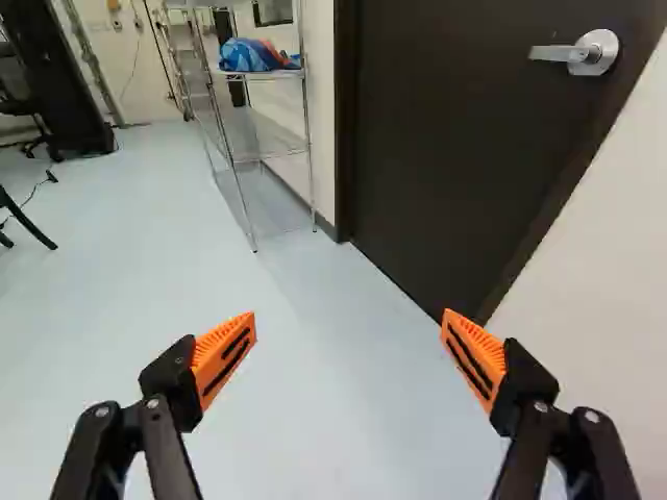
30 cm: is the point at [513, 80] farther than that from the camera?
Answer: Yes
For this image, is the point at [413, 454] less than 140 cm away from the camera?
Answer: Yes
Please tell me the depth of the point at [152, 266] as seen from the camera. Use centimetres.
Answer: 144.8 cm
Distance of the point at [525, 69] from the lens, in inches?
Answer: 21.8 in
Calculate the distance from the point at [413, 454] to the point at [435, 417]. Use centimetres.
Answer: 14.2 cm
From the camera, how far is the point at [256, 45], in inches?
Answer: 38.8 in
